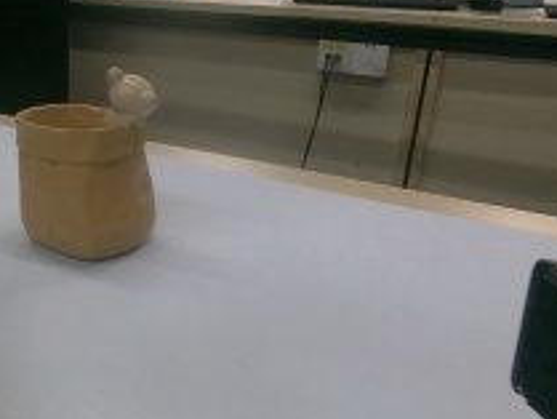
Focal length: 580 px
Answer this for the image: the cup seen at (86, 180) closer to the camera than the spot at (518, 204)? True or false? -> True.
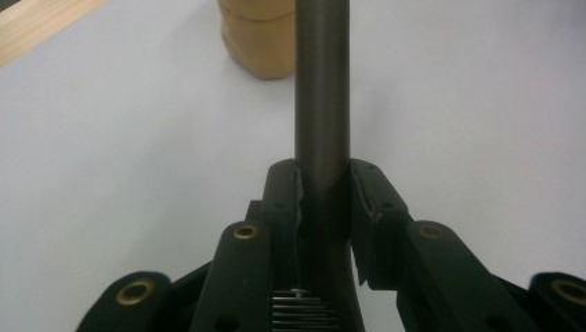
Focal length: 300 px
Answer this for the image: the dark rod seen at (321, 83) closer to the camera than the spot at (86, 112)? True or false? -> True.
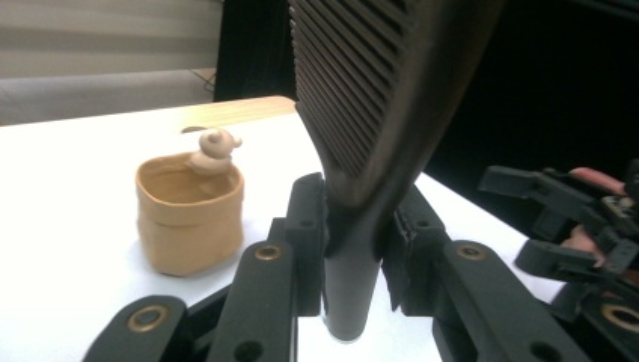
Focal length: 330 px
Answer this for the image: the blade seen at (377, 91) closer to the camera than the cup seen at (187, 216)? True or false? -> True.
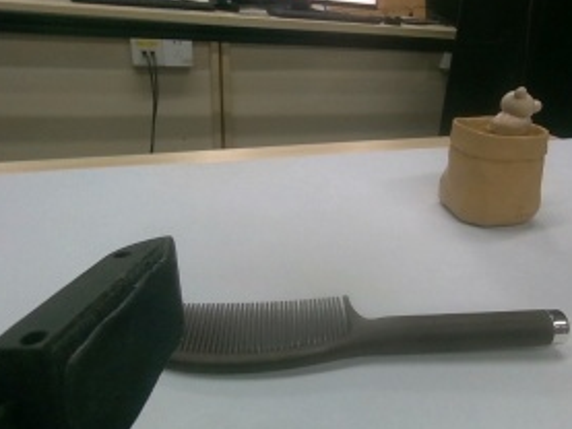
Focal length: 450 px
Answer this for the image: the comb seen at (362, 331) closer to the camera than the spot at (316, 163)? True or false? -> True.
